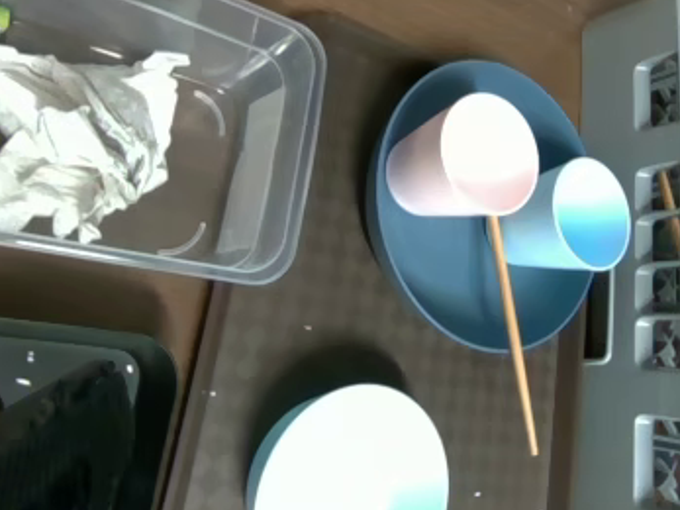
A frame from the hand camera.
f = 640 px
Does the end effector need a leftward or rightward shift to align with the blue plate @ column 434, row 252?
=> right
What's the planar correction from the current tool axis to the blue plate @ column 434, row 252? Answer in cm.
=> right: 1.7 centimeters and down: 18.4 centimeters
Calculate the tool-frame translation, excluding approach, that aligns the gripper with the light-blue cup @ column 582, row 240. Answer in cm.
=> right: 12.0 centimeters and down: 17.0 centimeters
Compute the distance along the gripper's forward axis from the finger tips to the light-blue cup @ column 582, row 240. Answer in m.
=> 0.307 meters
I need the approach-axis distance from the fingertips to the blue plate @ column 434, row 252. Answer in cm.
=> 31.3 centimeters
